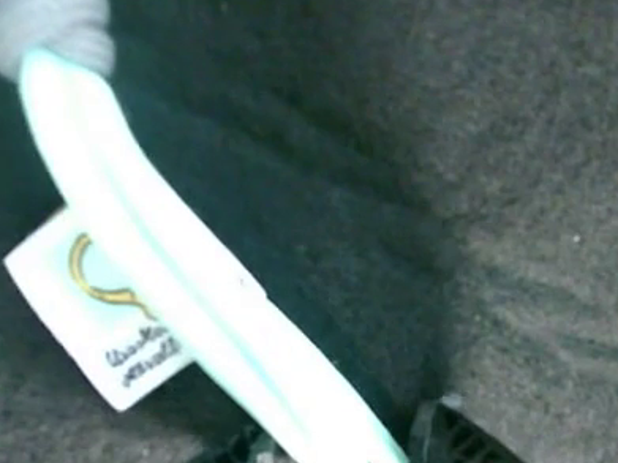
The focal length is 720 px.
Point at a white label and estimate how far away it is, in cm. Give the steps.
Pixel: (114, 313)
Edges: (31, 233), (155, 387)
Apparent size = √((155 − 31)² + (387 − 233)²) = 198 px
Real size ≈ 3.2 cm
Depth = focal length × real size / apparent size = 720 × 3.2 / 198 = 11.6 cm
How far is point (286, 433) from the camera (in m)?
0.119
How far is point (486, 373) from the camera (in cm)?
14.5
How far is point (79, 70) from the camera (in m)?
0.105
